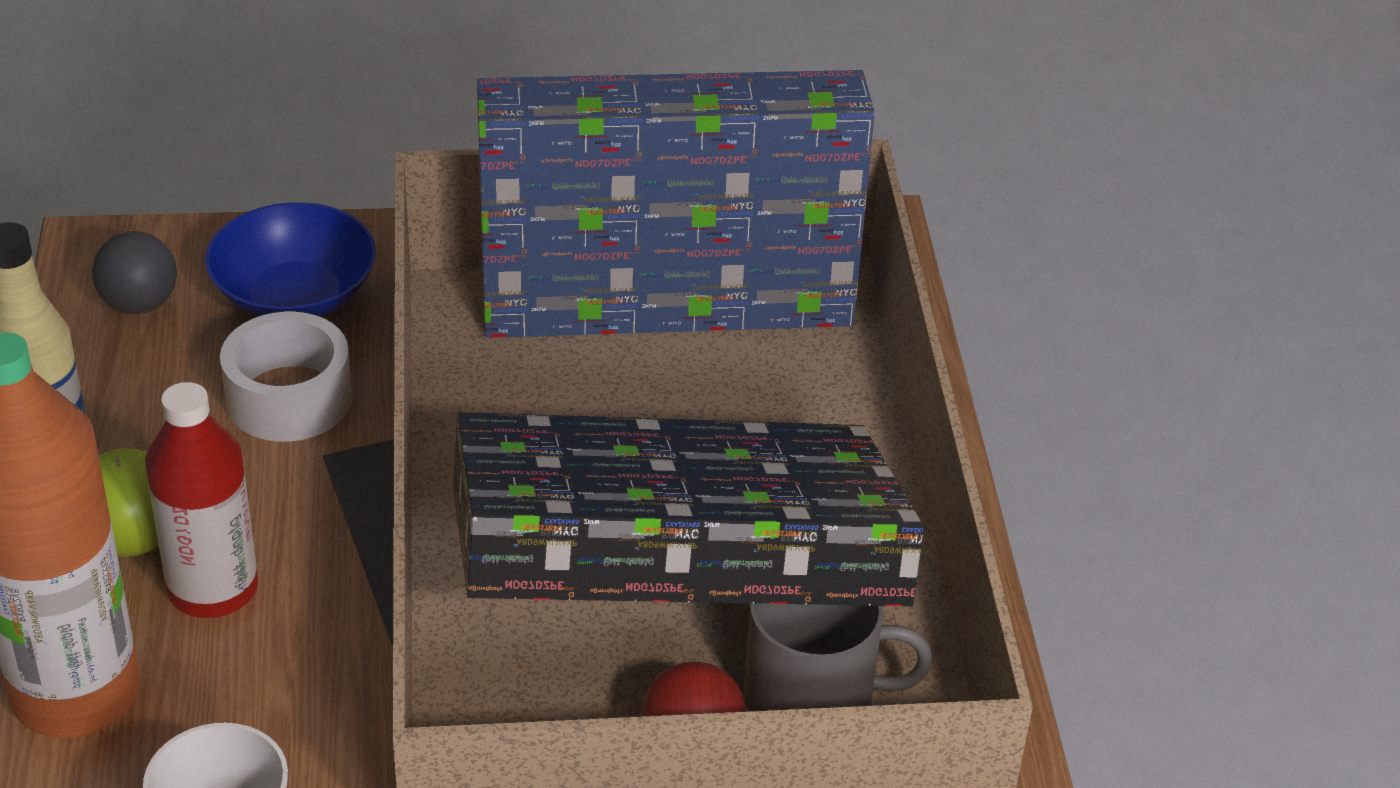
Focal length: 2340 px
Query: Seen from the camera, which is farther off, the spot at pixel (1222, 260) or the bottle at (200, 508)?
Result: the spot at pixel (1222, 260)
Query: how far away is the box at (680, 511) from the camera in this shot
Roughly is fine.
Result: approximately 1.5 m
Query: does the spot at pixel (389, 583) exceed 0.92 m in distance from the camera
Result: yes
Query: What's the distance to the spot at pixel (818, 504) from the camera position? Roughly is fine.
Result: approximately 1.5 m
